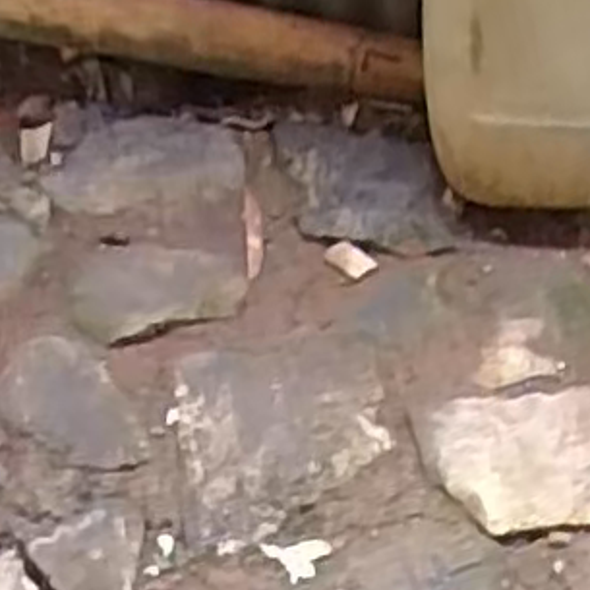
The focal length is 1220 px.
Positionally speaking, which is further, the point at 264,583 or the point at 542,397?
the point at 542,397

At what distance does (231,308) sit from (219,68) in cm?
30.4

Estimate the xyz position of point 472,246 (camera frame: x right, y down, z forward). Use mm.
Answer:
(167, -45, 1138)

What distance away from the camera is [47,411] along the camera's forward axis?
1.008m

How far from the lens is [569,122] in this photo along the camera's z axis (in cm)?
107.1

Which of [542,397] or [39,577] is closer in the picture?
[39,577]

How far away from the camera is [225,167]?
1.197m

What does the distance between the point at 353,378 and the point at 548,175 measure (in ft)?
0.864

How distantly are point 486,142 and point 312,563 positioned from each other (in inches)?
16.30

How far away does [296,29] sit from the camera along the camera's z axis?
1.240 metres

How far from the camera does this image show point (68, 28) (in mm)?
1195

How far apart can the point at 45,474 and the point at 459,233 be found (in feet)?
1.466

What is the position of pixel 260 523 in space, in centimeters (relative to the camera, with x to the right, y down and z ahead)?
(-2.6, 17.3, 91.7)

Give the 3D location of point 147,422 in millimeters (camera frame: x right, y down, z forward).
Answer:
(-117, 103, 984)

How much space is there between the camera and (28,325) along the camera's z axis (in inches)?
42.09

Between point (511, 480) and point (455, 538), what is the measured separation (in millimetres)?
66

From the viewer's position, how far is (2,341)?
106.4 cm

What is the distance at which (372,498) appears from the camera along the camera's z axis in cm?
93.4

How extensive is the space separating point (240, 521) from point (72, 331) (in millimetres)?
252

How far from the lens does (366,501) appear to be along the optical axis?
0.931 m
